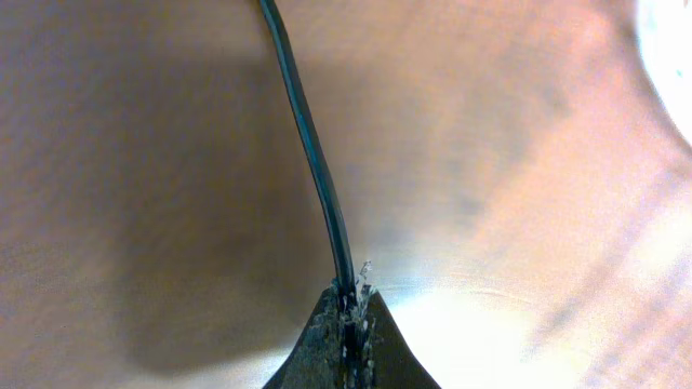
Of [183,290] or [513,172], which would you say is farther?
[513,172]

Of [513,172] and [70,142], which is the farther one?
[513,172]

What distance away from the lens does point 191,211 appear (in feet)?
0.35

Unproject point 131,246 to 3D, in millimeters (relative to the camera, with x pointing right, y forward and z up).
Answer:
(-63, 103, -16)

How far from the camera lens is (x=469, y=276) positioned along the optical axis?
123mm

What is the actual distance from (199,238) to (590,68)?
0.15 meters

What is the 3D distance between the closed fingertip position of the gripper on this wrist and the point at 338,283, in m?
0.01

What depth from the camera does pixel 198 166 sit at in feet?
0.35

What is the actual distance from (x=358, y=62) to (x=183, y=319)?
99 millimetres

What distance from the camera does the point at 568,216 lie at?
13.1cm

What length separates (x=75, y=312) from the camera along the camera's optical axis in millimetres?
100

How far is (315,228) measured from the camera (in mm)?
113

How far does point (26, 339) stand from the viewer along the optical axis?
3.86 inches

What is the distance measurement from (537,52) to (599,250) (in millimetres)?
79

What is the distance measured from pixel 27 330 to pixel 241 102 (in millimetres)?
89

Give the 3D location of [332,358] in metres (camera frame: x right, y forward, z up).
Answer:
(-0.002, 0.067, -0.032)

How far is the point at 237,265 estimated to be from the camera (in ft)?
0.35

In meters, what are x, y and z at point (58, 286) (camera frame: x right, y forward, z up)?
(-0.081, 0.100, -0.027)

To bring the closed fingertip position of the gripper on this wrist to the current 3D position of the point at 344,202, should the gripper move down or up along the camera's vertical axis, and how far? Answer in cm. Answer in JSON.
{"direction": "up", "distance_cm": 3.2}

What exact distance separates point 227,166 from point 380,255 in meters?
0.06

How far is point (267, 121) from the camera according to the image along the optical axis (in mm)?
111

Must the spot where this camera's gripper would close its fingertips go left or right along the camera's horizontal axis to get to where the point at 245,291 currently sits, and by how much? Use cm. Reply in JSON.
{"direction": "left", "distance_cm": 3.0}

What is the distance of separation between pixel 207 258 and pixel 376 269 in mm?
54

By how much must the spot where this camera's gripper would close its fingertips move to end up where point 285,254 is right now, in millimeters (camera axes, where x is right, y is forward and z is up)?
(-18, 16, 15)

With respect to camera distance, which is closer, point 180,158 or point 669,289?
point 180,158
